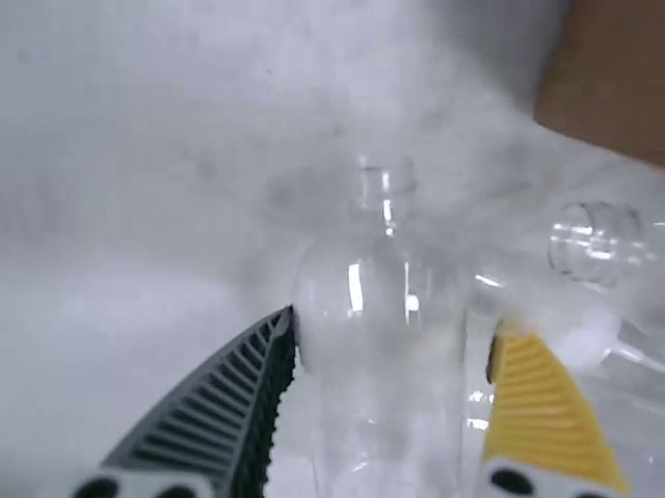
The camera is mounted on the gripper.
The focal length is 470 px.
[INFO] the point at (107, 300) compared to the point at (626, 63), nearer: point at (626, 63)
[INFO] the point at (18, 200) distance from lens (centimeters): 12
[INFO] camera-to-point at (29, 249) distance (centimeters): 13
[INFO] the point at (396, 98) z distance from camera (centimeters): 12
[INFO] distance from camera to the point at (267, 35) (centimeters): 11
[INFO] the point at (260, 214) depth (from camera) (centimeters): 13
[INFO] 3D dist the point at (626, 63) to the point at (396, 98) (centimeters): 5
